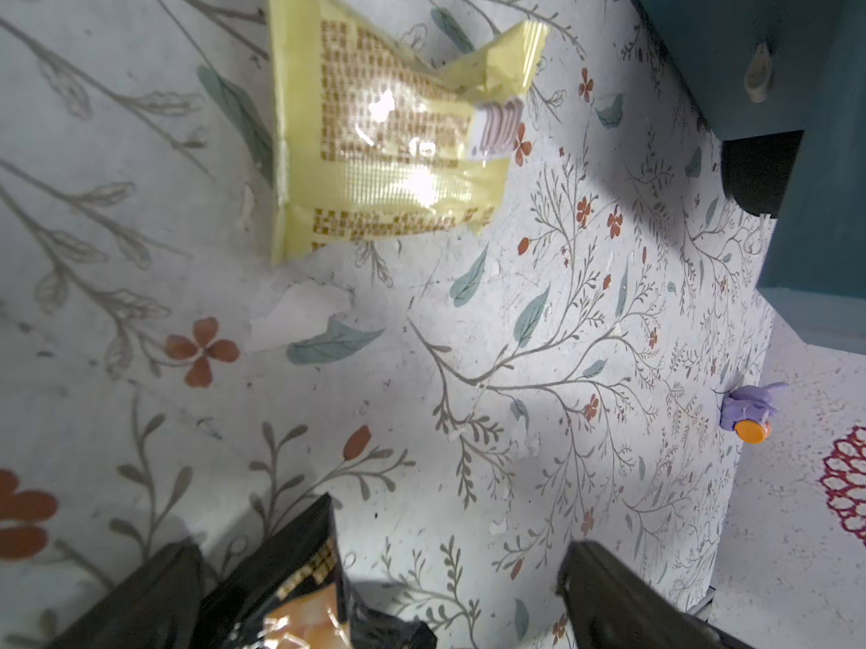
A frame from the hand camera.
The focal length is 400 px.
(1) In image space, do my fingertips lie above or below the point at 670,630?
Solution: The fingertips appear above the point at 670,630 in the 2D image.
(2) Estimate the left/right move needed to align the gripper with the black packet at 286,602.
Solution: 0.026 m left, approximately.
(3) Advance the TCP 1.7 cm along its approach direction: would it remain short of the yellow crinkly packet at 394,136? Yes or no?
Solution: yes
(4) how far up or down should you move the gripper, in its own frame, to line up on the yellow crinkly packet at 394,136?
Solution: It's 0.084 m up.
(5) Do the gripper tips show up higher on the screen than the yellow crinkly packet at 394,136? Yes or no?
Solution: No.
